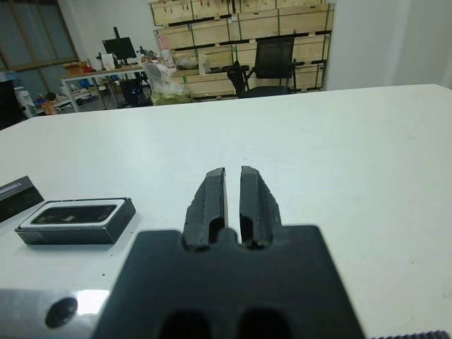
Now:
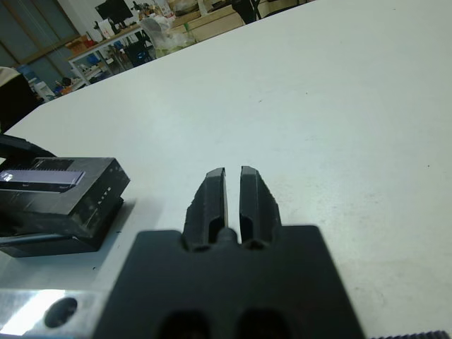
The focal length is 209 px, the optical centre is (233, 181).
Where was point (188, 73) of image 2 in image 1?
[190, 125]
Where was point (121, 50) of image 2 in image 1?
[116, 82]
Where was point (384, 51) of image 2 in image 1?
[328, 143]
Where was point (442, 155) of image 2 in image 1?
[347, 209]
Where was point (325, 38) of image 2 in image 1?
[294, 125]
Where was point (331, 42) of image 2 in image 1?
[297, 128]
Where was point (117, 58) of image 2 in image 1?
[110, 87]
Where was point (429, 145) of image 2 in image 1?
[341, 203]
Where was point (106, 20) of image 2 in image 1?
[110, 55]
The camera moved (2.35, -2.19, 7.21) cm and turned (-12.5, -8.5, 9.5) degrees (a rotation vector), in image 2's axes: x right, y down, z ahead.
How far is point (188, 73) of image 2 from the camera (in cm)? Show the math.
Same point in image 1: (190, 125)
Lens distortion: small
Corrected for the turn = (190, 125) rotated by (12.5, 8.5, -9.5) degrees = (206, 80)
Disparity in x = 206 − 188 = 18 px
Pixels from centre = 206 − 233 = -27 px
Depth = (focal length × move right − pixels from centre × move ahead) ÷ disparity = (209 × 2.35 − (-27) × 7.21) ÷ 18 = (491.15 − (-194.67)) ÷ 18 = 685.82 ÷ 18 = 38.1 cm
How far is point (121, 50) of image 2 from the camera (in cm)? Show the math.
Same point in image 1: (116, 82)
Lens distortion: small
Corrected for the turn = (116, 82) rotated by (12.5, 8.5, -9.5) degrees = (124, 50)
Disparity in x = 124 − 121 = 3 px, too small to triangulate
Depth by eye ≈ 350.8 cm
